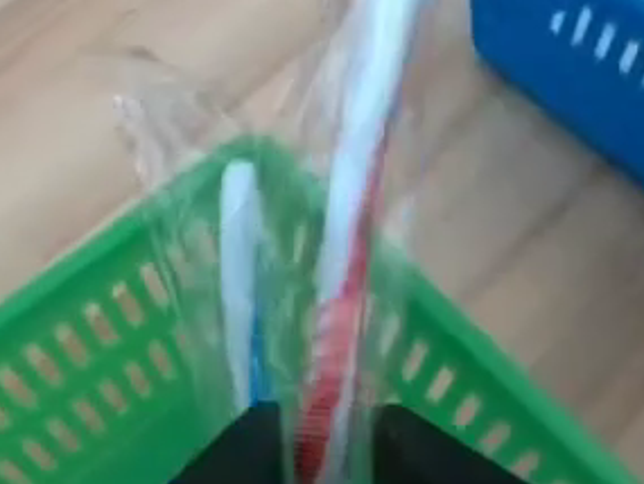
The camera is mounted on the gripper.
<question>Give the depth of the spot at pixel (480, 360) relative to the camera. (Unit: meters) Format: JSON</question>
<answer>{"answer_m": 0.126}</answer>
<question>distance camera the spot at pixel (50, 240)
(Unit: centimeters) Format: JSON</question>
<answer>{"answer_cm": 20.3}</answer>
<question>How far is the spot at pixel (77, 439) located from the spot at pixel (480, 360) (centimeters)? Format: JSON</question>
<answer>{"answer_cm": 9.3}</answer>
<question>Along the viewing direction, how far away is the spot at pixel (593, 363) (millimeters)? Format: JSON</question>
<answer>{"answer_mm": 188}</answer>
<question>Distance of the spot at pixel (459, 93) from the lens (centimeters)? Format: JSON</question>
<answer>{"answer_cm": 23.1}</answer>
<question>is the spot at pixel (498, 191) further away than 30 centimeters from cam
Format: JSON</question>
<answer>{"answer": false}</answer>
